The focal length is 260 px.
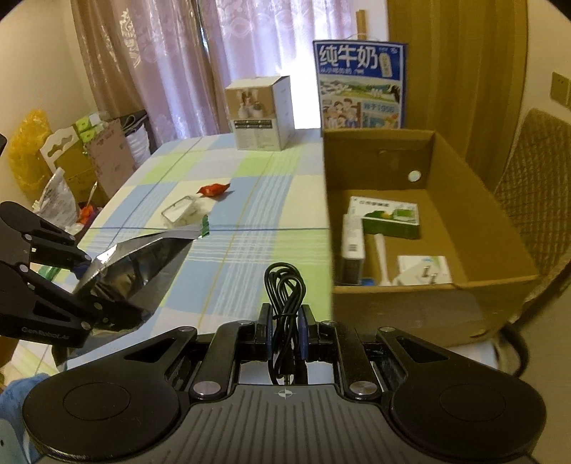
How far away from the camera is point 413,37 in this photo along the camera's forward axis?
49.5 cm

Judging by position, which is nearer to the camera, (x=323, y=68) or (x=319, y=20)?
(x=323, y=68)

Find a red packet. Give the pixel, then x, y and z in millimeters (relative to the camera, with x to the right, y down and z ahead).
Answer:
(214,189), at (-141, -120, 526)

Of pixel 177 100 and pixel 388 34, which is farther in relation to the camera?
pixel 177 100

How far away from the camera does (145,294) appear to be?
0.592 feet

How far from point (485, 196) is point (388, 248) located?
16.9 cm

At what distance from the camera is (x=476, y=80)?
0.531 metres

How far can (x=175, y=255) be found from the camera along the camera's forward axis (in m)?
0.171

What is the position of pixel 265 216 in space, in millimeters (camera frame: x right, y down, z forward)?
(-33, -58, 485)

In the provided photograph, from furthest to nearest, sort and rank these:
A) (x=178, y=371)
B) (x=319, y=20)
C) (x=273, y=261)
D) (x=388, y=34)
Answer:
(x=319, y=20)
(x=388, y=34)
(x=273, y=261)
(x=178, y=371)

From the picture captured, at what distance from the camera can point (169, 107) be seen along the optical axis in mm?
1459

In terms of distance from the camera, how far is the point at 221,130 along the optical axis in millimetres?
1547

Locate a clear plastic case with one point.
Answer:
(178, 216)

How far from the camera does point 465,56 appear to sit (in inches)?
19.26

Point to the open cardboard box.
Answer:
(482,286)

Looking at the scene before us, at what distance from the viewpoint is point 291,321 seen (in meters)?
0.129

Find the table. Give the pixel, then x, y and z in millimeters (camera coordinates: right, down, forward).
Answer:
(250, 200), at (-66, -95, 524)

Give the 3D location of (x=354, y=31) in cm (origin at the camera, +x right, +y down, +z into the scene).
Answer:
(38.3, -118.6, 107.4)

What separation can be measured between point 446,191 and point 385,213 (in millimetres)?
123

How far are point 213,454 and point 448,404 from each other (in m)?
0.051

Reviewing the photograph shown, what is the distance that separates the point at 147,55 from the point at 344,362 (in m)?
1.902
